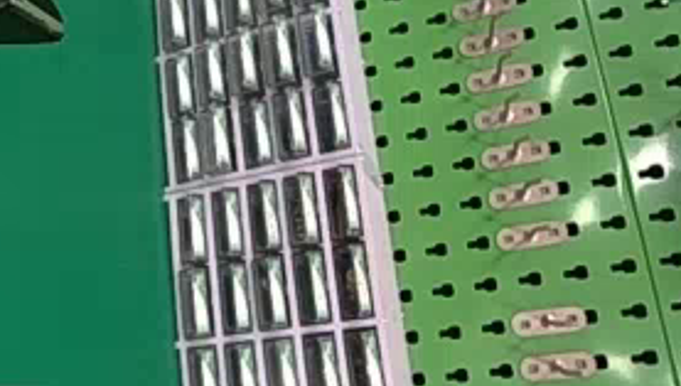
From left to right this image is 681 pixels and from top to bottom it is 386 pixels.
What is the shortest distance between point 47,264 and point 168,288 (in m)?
0.17

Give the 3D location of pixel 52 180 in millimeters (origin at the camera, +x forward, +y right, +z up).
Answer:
(425, -238, 10)

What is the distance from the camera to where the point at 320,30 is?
553 mm

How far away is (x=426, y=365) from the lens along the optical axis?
63.2 cm

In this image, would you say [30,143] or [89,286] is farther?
[89,286]

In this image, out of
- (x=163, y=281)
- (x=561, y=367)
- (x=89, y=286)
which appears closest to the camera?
(x=89, y=286)

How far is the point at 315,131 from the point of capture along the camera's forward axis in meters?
0.55

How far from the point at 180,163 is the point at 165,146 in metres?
0.03

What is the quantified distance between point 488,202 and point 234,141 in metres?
0.31

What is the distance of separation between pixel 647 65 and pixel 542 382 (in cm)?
38.7

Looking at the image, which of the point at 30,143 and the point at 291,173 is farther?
the point at 291,173

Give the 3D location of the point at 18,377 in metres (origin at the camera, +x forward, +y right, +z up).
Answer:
(0.354, -0.228, -0.131)

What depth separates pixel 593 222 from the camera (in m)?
0.62

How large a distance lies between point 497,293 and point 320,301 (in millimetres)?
233

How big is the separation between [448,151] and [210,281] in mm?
334

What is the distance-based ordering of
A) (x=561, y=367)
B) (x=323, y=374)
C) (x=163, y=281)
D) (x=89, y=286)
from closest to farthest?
(x=89, y=286) < (x=323, y=374) < (x=163, y=281) < (x=561, y=367)

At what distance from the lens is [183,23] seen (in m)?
0.61

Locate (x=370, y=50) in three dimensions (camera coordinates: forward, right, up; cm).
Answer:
(72.8, 3.8, 19.1)

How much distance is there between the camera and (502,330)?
62.5 cm

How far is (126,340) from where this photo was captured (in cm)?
47.4

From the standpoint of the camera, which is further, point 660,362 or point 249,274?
point 660,362

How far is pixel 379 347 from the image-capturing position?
499 millimetres

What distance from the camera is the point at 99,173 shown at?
0.48 metres
